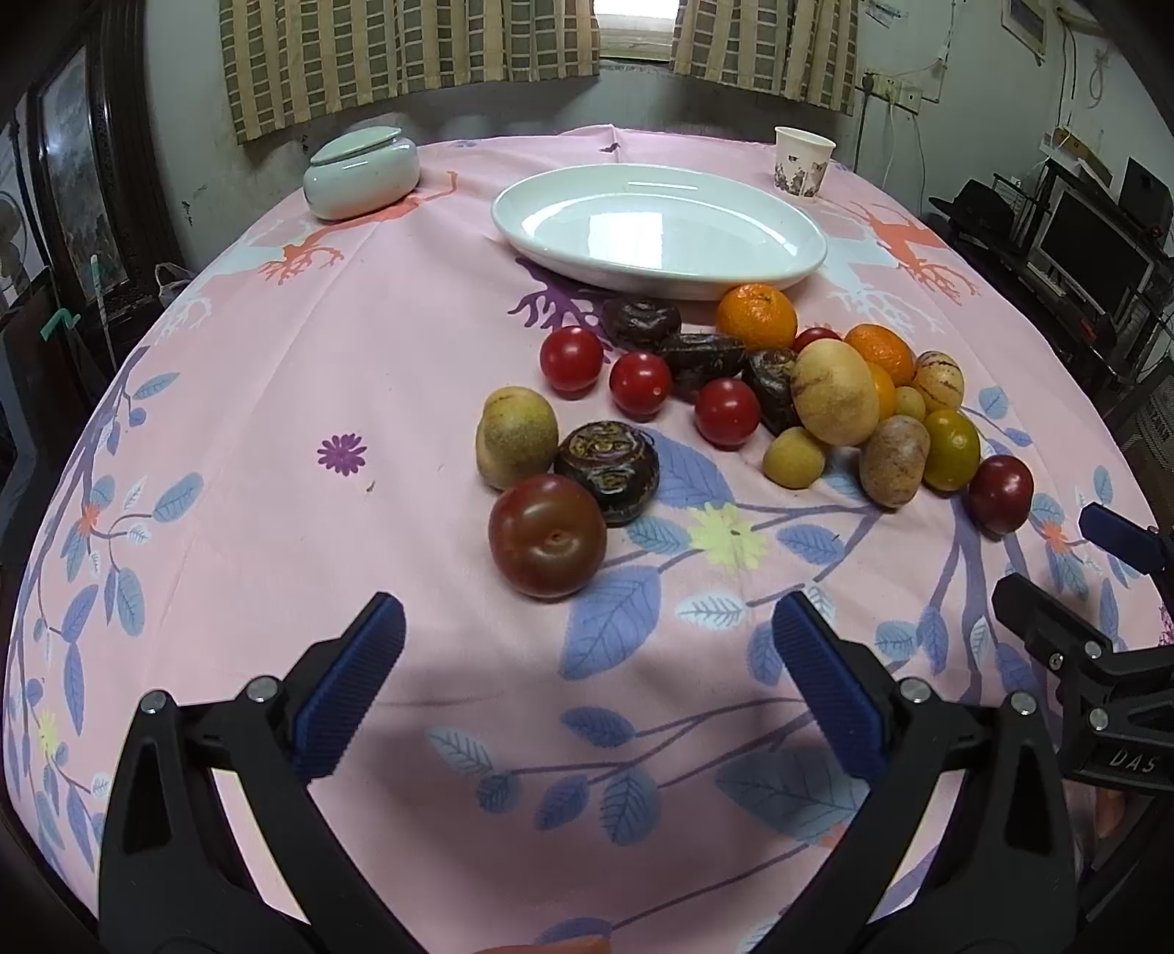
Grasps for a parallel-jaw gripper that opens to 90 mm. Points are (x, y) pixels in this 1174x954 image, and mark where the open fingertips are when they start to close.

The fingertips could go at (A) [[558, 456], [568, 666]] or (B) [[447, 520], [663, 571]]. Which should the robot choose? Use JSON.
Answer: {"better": "B", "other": "blocked"}

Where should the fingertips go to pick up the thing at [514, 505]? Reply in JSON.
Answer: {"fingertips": [[464, 563], [633, 536]]}

